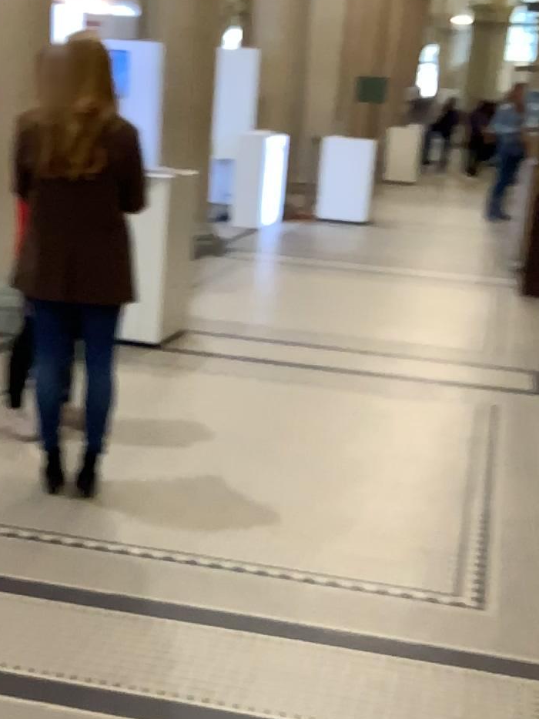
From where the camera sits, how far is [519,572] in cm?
420

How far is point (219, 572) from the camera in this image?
3.96 meters

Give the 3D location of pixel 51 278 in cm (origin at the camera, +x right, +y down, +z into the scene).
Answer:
(-77, -29, 438)

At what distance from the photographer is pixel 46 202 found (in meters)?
4.32

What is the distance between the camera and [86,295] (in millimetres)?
4416

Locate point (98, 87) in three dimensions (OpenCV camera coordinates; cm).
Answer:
(-59, -94, 435)

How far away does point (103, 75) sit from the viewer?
4.39 meters

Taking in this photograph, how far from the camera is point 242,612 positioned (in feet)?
12.1

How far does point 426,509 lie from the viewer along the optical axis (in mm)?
4705

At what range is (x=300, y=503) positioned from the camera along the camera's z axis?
4.66m

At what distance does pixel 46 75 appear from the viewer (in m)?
4.36
